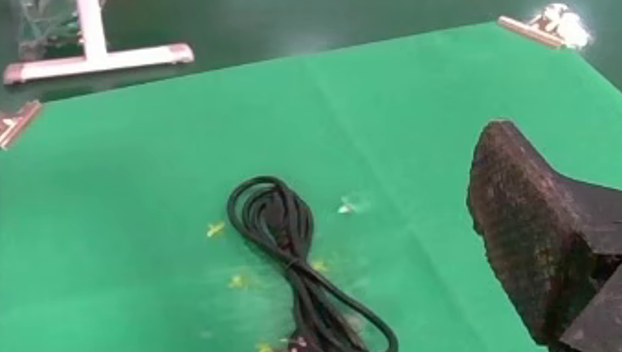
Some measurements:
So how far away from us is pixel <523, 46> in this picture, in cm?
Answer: 89
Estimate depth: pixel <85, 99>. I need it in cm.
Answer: 76
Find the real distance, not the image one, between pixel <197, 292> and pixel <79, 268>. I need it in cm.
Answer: 9
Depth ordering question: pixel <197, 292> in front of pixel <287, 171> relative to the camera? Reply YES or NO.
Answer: YES
